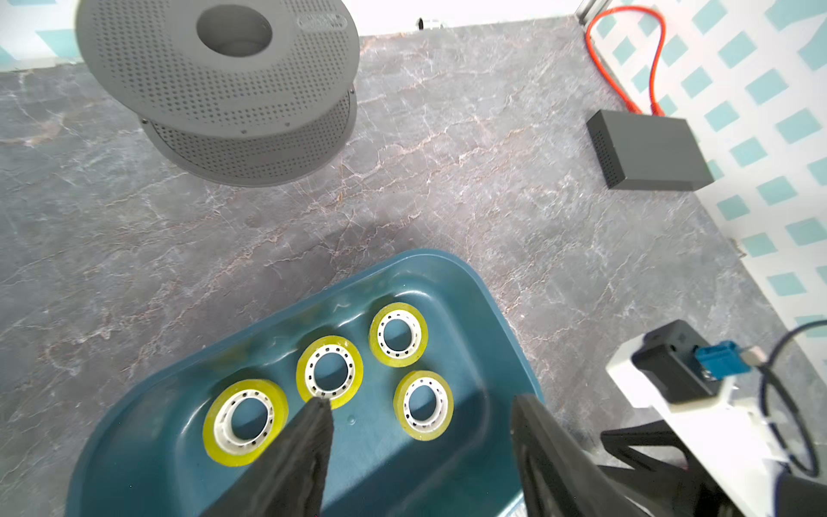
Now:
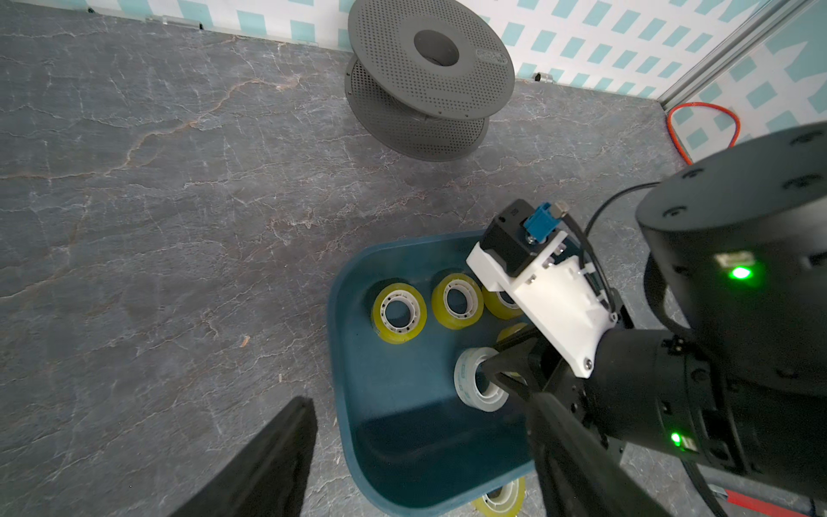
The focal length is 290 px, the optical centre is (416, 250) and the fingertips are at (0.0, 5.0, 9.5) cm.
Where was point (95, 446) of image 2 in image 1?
out of view
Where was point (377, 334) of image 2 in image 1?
[217, 462]
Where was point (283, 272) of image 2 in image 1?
[74, 417]
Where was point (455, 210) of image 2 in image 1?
[323, 241]
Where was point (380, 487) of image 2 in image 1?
out of view
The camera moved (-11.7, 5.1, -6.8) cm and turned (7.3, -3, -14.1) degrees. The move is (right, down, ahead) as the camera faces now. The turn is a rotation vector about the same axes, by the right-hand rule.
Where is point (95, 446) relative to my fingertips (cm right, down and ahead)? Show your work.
In image 1: out of view, so can't triangulate
Estimated depth ≈ 18.7 cm
Right of the camera ≈ -20.8 cm
Down from the camera ≈ 11.9 cm
From the fingertips = (right, down, depth) − fingertips = (-20.8, 11.9, 18.7) − (0.0, 5.0, 9.5) = (-20.8, 6.9, 9.2) cm
Would closing now pinch that exact spot? no
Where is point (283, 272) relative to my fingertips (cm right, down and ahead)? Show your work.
In image 1: (74, 417)
Lens distortion: small
Without the rotation = (74, 417) rotated by (-7.3, 3, 14.1) degrees = (55, 367)
Shift in x = 55 − 283 = -228 px
Pixels from centre = 55 − 416 = -361 px
Depth = (focal length × move right − pixels from centre × move ahead) ÷ shift = (290 × (-11.7) − (-361) × (-6.8)) ÷ (-228) = (-3393 − 2454.8) ÷ (-228) = -5847.8 ÷ (-228) = 25.6 cm
Right of the camera = (x − centre x) × depth ÷ focal length = (283 − 416) × 25.6 ÷ 290 = -11.7 cm
Down from the camera = (y − centre y) × depth ÷ focal length = (272 − 250) × 25.6 ÷ 290 = 1.9 cm
From the fingertips = (right, down, depth) − fingertips = (-11.7, 1.9, 25.6) − (0.0, 5.0, 9.5) = (-11.7, -3.1, 16.1) cm
Would closing now pinch that exact spot? no
